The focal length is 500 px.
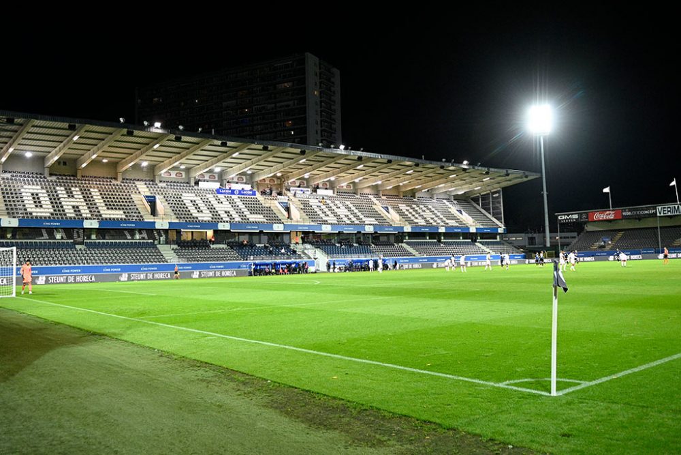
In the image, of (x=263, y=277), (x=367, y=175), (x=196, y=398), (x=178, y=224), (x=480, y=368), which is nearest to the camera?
(x=196, y=398)

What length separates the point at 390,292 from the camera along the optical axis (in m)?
23.0

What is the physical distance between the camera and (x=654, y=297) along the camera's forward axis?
17688 mm

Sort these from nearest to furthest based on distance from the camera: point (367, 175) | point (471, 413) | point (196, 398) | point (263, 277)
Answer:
point (471, 413), point (196, 398), point (263, 277), point (367, 175)

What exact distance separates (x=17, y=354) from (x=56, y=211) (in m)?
40.8

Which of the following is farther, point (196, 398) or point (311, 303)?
point (311, 303)

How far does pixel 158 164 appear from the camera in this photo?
2186 inches

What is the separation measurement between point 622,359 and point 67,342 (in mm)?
10876

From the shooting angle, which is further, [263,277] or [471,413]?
[263,277]

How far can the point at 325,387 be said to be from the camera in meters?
6.68

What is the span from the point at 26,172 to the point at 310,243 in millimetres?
30857

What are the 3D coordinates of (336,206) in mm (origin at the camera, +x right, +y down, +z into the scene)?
(-591, -2820, 67062)

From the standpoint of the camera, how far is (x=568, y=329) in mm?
10852

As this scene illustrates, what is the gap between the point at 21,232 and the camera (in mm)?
43812

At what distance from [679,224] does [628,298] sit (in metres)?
69.0

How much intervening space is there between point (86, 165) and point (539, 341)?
170 ft

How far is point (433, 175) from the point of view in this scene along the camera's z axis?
237 ft

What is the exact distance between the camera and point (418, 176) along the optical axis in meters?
71.8

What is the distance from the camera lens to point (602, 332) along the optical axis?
10406 mm

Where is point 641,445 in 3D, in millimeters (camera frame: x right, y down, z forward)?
(2597, 1882, 4336)

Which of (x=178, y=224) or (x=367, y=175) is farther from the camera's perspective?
(x=367, y=175)

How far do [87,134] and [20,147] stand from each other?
7311 millimetres

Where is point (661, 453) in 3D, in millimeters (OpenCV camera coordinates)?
(2671, 1875, 4176)
